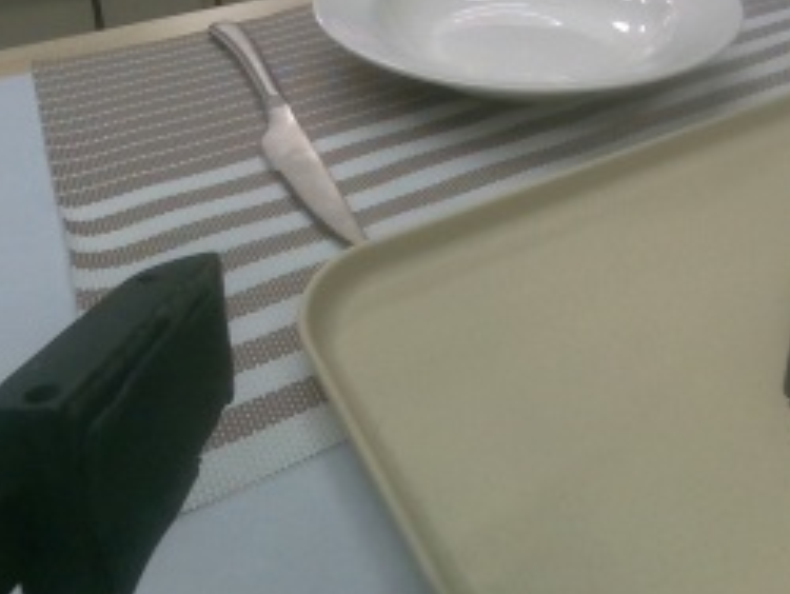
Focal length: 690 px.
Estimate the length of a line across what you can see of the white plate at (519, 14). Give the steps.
Real size: about 20.4 cm
Opposite edges: (317, 12), (741, 12)
Apparent size = 741 - 317 = 424 px
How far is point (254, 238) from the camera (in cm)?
25.4
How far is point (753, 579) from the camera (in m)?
0.159
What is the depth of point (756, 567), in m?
0.161
